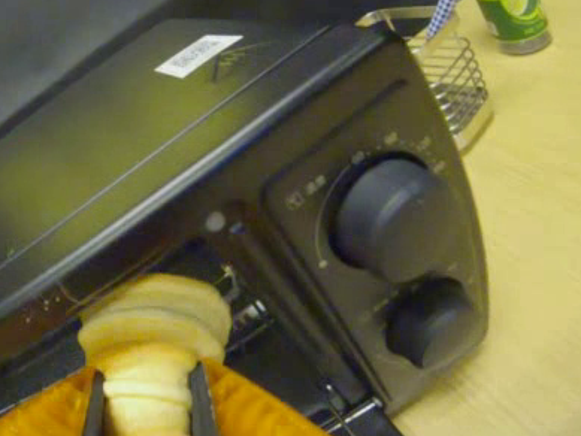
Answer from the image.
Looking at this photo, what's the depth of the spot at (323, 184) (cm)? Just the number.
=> 11.4
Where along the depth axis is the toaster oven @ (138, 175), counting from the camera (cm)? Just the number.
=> 10.8
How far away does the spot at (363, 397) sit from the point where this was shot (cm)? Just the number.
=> 17.9
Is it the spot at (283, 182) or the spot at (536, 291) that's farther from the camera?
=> spot at (536, 291)
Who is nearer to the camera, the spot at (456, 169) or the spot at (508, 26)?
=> spot at (456, 169)
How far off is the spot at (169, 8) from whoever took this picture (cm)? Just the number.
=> 45.2
